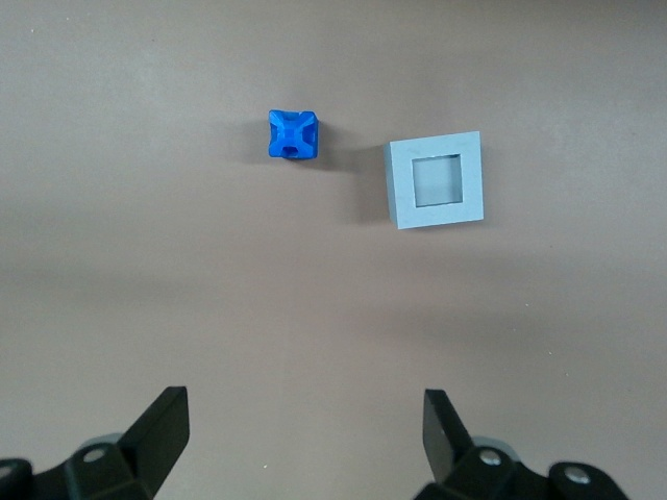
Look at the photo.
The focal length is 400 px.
The brown table @ (157, 271) has a depth from the camera of 0.51m.
The z-distance from the camera to the spot at (38, 335) is 0.52m.
From the viewpoint of this photo, the spot at (217, 409) is 0.54m away.
Measured from the camera, the spot at (527, 252) is 0.51m away.
Depth comparison of the spot at (631, 336) and the spot at (648, 42): the farther is the spot at (631, 336).
